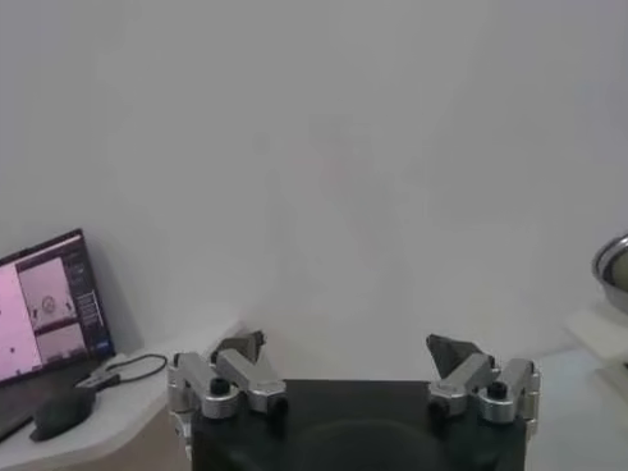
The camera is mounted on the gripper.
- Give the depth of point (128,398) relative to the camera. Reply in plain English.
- Seen from the camera, point (128,398) lies at a depth of 0.559 metres.
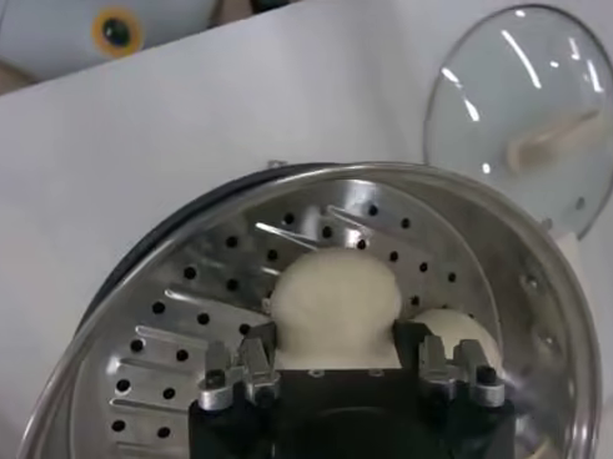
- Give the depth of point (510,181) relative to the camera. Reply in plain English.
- Seen from the camera, point (510,181) lies at a depth of 0.471 metres.
